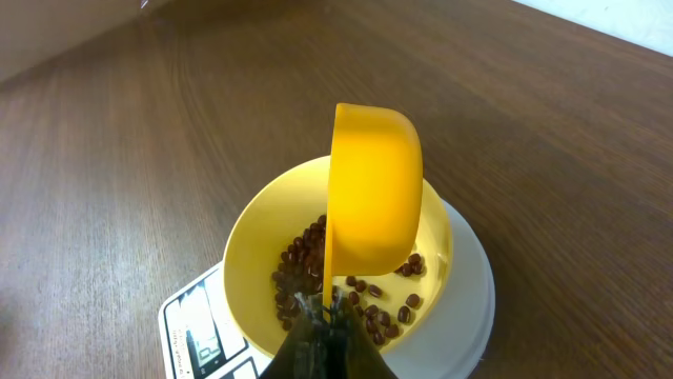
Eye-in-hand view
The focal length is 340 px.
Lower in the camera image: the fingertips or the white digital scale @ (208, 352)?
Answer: The white digital scale @ (208, 352) is lower in the camera image.
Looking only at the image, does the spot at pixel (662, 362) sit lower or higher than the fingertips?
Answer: In the image, the spot at pixel (662, 362) appears lower than the fingertips.
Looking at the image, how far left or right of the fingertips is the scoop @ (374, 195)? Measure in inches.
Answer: Maybe 0.5 in to the right.
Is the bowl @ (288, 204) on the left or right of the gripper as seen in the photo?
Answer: That's left.
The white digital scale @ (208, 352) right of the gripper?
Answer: no
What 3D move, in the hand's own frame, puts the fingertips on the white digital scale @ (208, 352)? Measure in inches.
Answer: Go 3.3 in to the left, 4.7 in down and 3.4 in forward.
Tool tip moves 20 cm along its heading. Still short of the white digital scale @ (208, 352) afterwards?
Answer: no
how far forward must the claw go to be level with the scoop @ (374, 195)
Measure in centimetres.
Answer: Roughly 1.9 cm ahead of the tips.
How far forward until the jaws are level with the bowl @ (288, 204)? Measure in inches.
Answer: Roughly 4.8 in.
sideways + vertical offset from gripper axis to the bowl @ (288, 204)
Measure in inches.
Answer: To line the gripper up with the bowl @ (288, 204) in its own frame, it should move 1.1 in to the left and 1.1 in down.
